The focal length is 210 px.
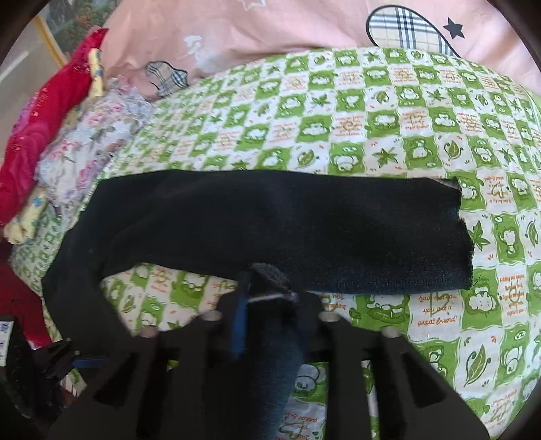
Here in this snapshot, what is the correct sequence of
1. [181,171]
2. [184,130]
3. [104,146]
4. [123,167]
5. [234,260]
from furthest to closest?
[104,146] → [123,167] → [184,130] → [181,171] → [234,260]

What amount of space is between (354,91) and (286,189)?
6.87 inches

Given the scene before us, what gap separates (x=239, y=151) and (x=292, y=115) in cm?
8.3

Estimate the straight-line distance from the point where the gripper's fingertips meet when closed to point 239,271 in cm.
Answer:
4.0

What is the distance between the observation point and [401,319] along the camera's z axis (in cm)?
10.2

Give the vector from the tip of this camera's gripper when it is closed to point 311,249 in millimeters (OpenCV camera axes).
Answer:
(31, -18, 19)

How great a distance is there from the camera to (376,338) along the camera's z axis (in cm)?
6.8

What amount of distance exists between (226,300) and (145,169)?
331 millimetres

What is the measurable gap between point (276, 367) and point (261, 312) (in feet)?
0.119

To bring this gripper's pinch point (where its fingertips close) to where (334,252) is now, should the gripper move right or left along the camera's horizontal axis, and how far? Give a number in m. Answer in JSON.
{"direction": "right", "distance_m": 0.045}

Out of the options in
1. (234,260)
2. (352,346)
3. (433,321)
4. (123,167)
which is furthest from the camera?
(123,167)

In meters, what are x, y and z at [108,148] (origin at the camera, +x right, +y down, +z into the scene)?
(-0.439, -0.206, 0.421)

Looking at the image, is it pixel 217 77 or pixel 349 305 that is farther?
pixel 217 77

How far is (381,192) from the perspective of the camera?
0.479 ft

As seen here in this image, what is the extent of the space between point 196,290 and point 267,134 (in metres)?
0.198

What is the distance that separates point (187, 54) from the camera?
12.48 inches

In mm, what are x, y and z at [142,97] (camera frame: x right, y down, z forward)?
(-400, -402, 488)

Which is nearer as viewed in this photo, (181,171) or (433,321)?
(433,321)

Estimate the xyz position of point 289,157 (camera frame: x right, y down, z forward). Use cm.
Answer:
(2.4, -7.1, 21.8)

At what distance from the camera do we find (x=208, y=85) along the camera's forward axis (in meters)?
0.343

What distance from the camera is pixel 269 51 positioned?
28.6cm

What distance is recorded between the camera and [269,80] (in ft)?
0.895

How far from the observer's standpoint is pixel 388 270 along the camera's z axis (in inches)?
4.46

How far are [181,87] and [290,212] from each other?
1.525 ft

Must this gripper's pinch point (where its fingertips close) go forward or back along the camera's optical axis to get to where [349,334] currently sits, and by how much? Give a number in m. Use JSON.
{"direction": "back", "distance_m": 0.060}

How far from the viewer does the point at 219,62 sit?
0.325 m

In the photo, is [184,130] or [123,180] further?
[184,130]
